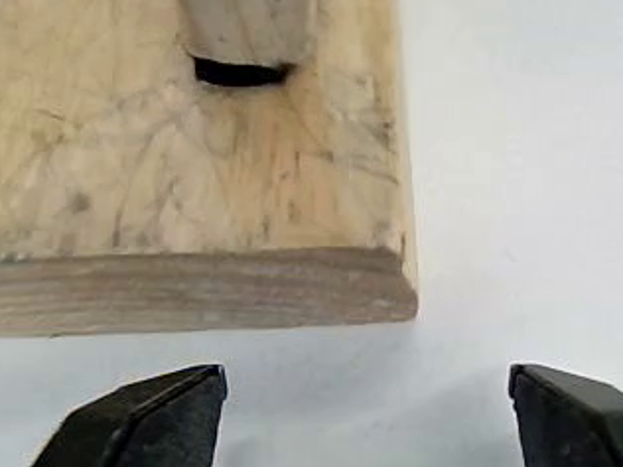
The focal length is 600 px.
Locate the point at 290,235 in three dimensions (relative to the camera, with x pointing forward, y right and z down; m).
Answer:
(0.095, -0.003, 0.001)

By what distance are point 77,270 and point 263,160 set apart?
3.4 cm

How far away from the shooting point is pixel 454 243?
0.385 feet

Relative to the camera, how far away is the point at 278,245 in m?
0.09

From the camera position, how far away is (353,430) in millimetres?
101

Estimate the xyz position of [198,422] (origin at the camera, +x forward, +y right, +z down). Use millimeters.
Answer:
(83, -16, 27)

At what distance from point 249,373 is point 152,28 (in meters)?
0.07

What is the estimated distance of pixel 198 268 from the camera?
0.10 m

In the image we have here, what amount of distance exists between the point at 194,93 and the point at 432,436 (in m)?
0.07

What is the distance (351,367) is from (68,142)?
6.1 cm

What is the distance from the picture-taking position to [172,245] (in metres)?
0.10

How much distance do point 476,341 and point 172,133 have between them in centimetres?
6.4

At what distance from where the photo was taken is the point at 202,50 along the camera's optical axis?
111 millimetres

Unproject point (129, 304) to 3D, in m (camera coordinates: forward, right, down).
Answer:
(0.107, -0.031, 0.013)

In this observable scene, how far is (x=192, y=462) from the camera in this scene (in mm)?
81

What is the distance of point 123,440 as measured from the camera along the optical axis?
0.07 meters

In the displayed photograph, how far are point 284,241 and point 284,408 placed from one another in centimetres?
3.2

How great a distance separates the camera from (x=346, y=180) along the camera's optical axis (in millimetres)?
99
